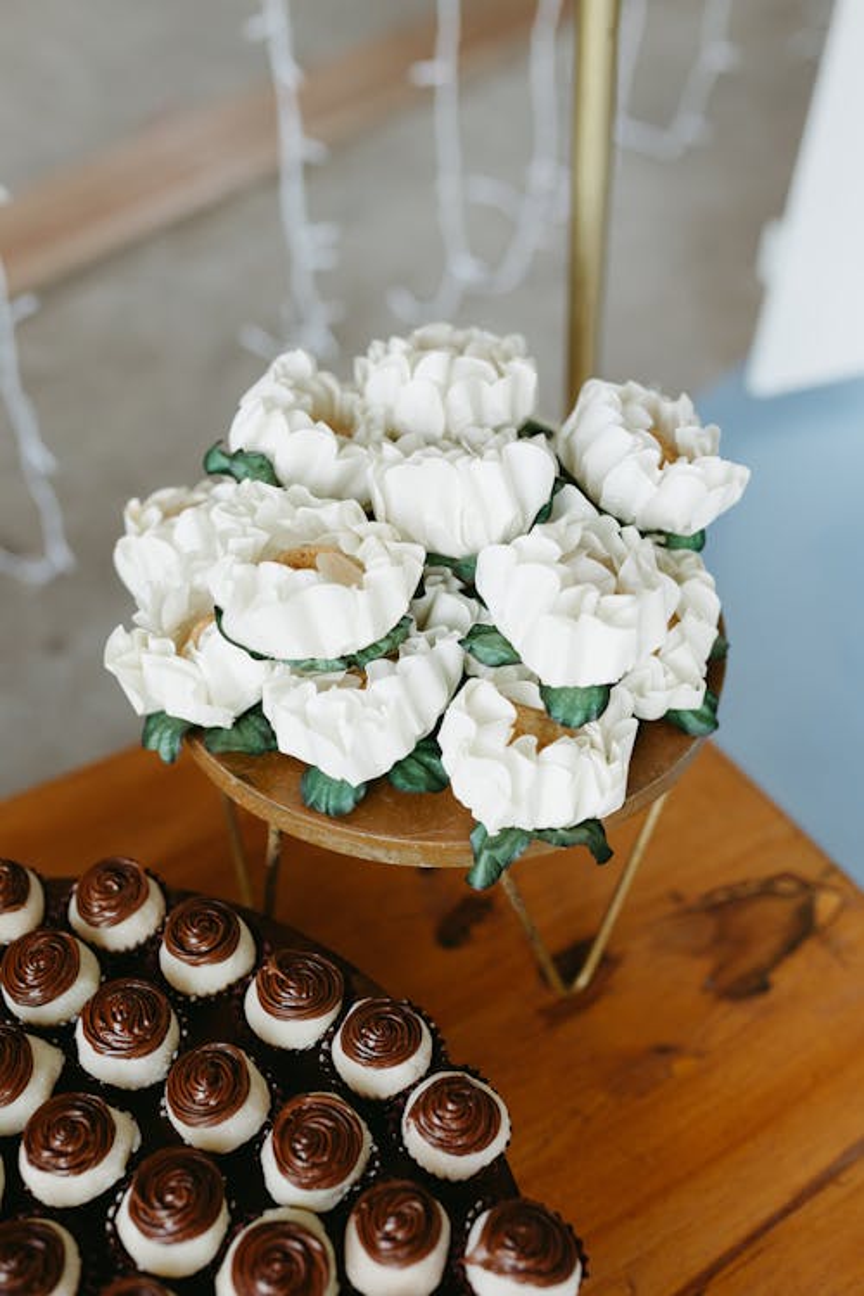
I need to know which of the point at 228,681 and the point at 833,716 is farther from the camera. the point at 833,716
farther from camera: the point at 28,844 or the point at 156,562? the point at 28,844
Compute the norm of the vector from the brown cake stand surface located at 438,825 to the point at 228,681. 76 mm
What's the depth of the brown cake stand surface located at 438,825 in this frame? 592 mm
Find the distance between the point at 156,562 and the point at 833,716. 339 mm
